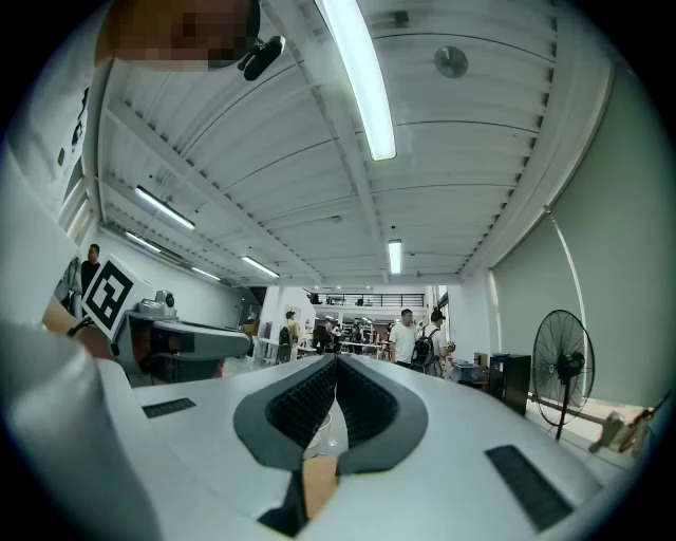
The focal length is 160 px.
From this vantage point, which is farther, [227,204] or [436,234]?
[436,234]

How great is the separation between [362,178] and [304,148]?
66.4cm

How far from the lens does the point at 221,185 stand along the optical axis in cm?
173.3

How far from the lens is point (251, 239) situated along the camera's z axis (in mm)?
3063

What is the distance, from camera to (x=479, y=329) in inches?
98.64

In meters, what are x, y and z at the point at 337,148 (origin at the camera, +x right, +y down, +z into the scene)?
(-0.013, -1.233, 1.323)

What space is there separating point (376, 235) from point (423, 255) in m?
1.37

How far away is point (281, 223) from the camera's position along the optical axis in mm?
2525

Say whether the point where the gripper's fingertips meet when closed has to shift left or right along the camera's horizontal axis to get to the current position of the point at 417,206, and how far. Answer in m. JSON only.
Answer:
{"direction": "right", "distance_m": 1.050}

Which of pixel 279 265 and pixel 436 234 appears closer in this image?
pixel 436 234

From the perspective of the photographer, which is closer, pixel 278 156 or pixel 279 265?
pixel 278 156

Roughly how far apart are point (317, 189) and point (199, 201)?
201.7 centimetres

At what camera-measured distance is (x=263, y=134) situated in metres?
1.17

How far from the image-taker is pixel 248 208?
7.206 feet

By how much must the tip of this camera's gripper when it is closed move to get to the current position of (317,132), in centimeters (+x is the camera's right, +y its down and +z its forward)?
(-19.1, -136.4, 107.4)

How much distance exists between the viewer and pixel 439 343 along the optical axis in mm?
1843

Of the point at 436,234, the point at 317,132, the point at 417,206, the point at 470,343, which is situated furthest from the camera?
the point at 470,343

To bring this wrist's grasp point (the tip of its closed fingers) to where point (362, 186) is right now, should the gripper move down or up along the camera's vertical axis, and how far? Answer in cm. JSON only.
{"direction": "up", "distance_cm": 96.2}

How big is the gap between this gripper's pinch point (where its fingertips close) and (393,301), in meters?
6.11

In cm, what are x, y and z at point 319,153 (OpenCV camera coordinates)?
(-19.6, -122.5, 138.8)

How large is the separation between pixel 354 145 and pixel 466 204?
64.14 inches

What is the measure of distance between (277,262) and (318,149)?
3.23 meters

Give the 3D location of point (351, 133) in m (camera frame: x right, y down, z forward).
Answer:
(0.107, -1.205, 1.101)

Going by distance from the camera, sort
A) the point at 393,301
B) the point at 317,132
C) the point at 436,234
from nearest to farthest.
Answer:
the point at 317,132
the point at 436,234
the point at 393,301

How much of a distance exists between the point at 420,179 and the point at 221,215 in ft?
10.11

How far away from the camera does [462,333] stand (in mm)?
3308

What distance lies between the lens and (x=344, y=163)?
147.4 centimetres
